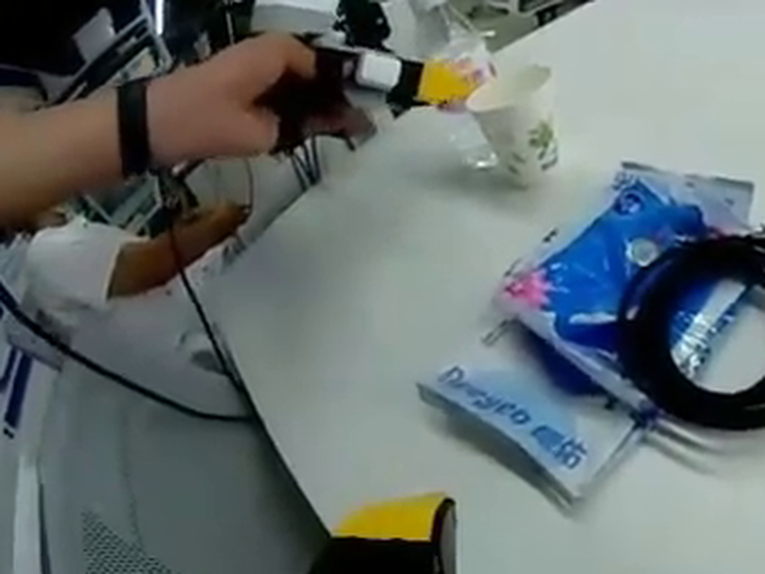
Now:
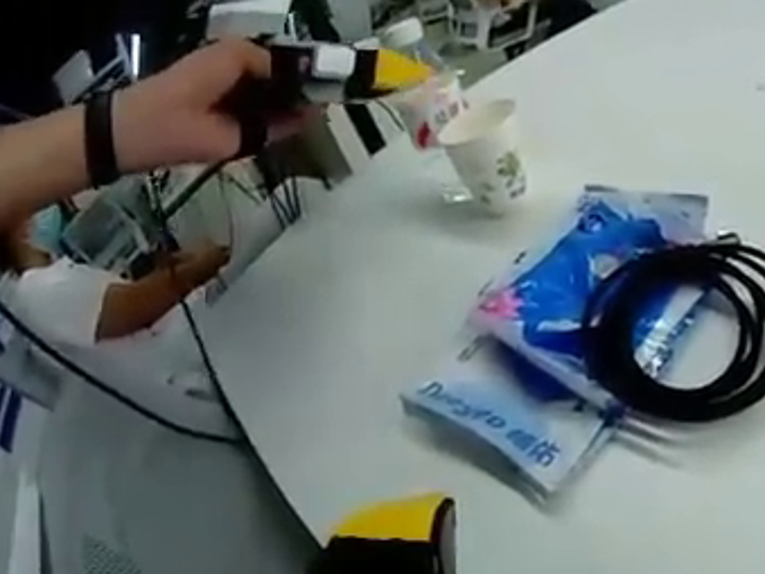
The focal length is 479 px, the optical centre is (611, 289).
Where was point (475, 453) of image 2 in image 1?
[496, 448]
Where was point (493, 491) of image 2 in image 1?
[514, 489]
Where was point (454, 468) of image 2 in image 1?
[475, 463]
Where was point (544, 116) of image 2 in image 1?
[578, 85]
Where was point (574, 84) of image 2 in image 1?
[609, 53]
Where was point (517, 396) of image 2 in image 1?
[544, 388]
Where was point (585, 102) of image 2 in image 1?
[621, 73]
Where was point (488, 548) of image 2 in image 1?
[507, 548]
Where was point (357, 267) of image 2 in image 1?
[378, 237]
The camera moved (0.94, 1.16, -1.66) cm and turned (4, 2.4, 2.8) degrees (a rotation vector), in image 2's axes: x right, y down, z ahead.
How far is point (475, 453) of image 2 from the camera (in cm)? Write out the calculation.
Match in image 1: (496, 448)
Lens distortion: too large to triangulate
Depth ≈ 24.3 cm
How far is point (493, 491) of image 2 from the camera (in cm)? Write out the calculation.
Match in image 1: (514, 489)
Lens distortion: too large to triangulate
Depth ≈ 22.5 cm
